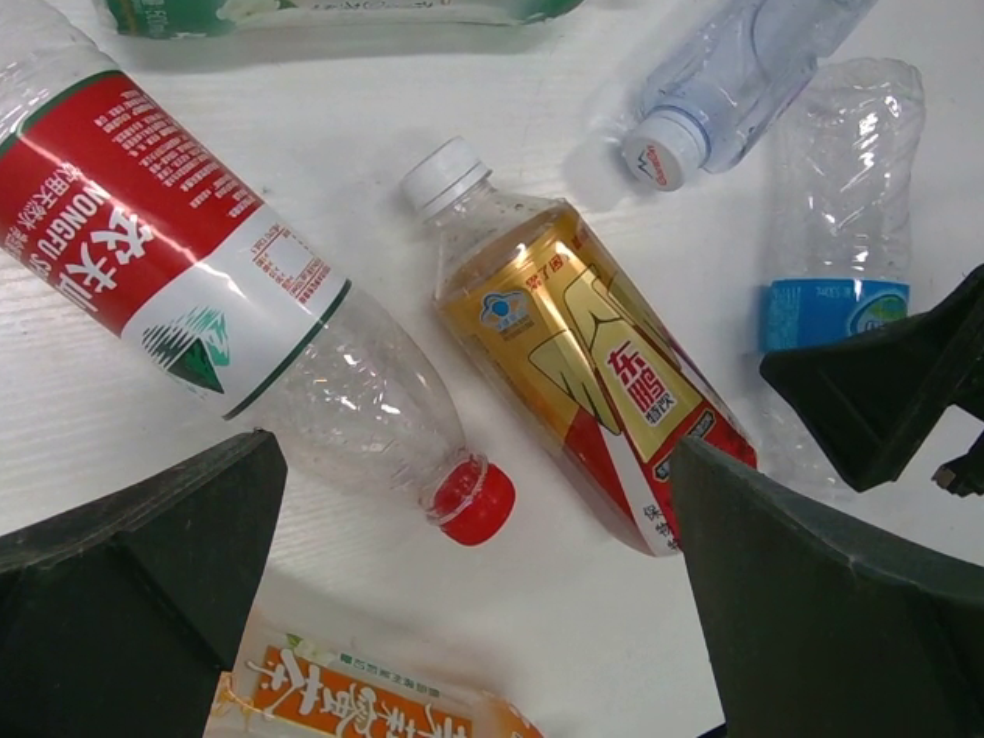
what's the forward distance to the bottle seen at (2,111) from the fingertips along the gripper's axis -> 8 cm
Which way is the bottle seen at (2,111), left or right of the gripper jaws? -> left
